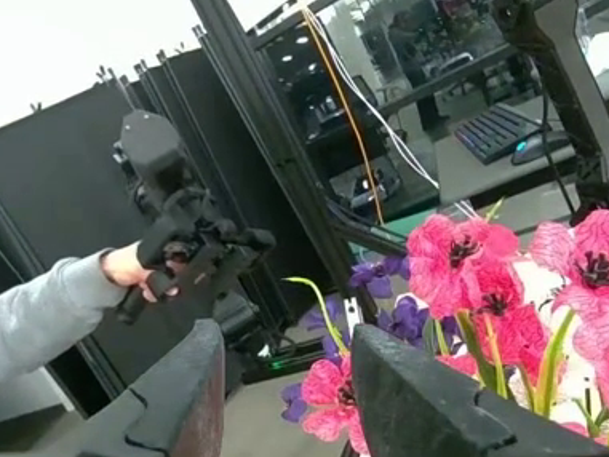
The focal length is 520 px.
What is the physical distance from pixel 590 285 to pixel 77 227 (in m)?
2.576

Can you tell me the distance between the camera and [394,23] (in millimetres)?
3792

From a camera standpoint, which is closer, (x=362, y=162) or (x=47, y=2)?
(x=47, y=2)

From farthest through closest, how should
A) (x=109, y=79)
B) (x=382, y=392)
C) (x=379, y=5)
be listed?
(x=379, y=5) > (x=109, y=79) > (x=382, y=392)

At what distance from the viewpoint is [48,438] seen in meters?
3.067

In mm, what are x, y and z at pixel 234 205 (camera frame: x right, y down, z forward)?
(-429, -138, 3096)

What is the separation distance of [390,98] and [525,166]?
9.272 feet

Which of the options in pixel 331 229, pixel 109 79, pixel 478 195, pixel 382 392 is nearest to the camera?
pixel 382 392

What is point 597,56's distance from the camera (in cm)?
127.9

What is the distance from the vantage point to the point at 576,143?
675mm

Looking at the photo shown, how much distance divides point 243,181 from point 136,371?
128.9 cm

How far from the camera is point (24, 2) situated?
2.905m

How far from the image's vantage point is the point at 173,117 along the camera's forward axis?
294.1 cm

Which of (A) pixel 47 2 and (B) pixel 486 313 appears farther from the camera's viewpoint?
(A) pixel 47 2

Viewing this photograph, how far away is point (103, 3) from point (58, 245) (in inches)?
66.57

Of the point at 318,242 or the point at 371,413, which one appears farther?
the point at 318,242

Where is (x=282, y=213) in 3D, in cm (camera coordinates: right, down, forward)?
(-15.1, -9.4, 331.3)

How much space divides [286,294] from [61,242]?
4.620 ft

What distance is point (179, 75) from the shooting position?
2.977 m

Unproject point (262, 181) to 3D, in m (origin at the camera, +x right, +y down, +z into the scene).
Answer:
(-0.268, -0.293, 3.251)

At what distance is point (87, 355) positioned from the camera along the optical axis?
2.389 m

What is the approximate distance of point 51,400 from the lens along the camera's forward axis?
11.408 ft

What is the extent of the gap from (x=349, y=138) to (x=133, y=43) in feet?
5.266
